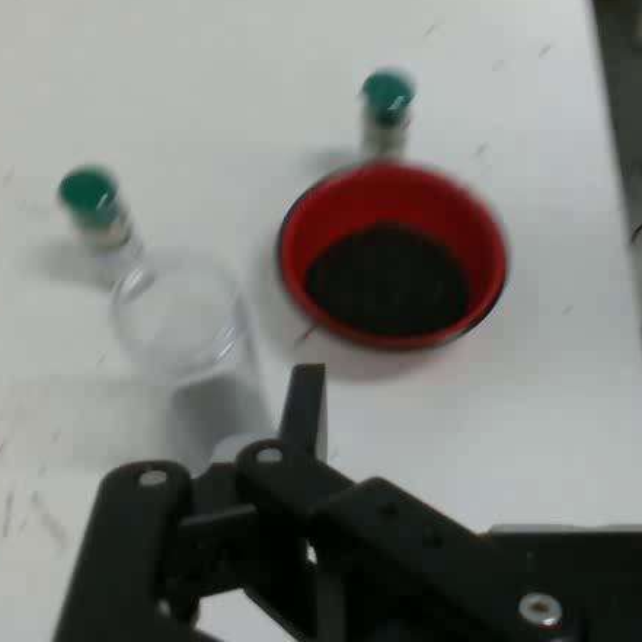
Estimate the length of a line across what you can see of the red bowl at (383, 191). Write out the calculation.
Physical size: about 15.0 cm
Edge pixels: (278, 256), (505, 256)
Size in the image = 505 - 278 = 227 px
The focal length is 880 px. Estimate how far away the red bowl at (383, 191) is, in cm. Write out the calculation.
Distance = focal length * physical size / size in the image = 880 * 15.0 / 227 = 58.1 cm
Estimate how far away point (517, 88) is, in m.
0.739
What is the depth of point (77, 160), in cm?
69.0
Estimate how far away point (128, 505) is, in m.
0.125
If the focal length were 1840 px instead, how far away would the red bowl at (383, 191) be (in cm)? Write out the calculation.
Distance = focal length * physical size / size in the image = 1840 * 15.0 / 227 = 121.6 cm
